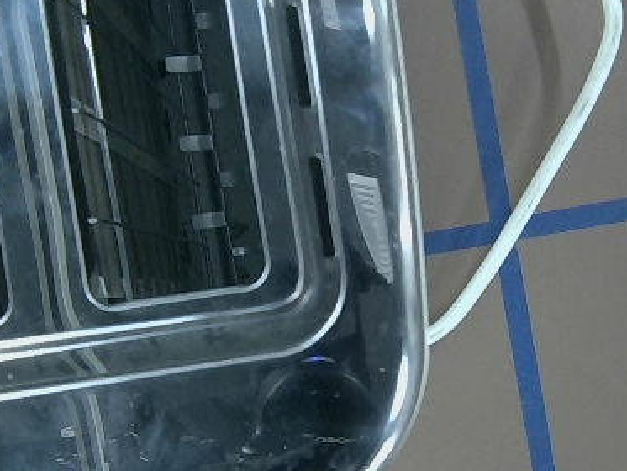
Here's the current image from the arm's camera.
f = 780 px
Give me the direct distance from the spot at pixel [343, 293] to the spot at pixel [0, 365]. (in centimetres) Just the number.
7.2
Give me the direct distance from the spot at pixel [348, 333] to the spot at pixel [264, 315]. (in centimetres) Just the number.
1.8
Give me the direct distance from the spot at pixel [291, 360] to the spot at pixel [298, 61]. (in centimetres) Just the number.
6.1
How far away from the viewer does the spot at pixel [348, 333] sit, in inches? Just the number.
6.3
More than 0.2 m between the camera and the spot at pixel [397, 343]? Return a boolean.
False
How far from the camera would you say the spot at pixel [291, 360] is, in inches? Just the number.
6.2
